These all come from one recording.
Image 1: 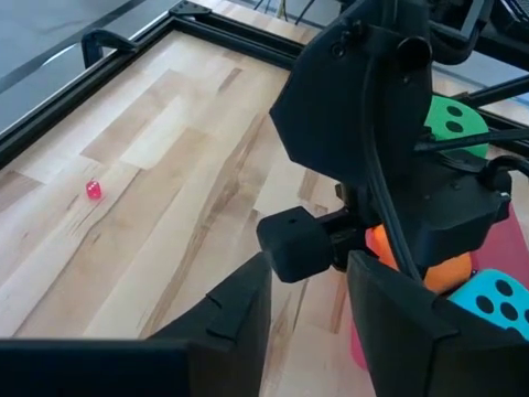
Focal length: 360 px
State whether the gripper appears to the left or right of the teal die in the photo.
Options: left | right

left

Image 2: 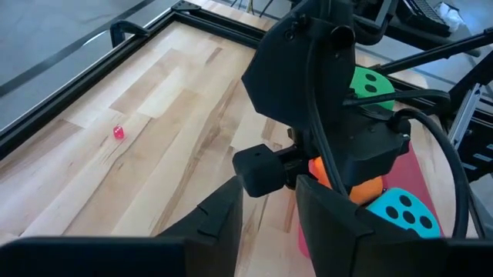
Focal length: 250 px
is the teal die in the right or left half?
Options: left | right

right

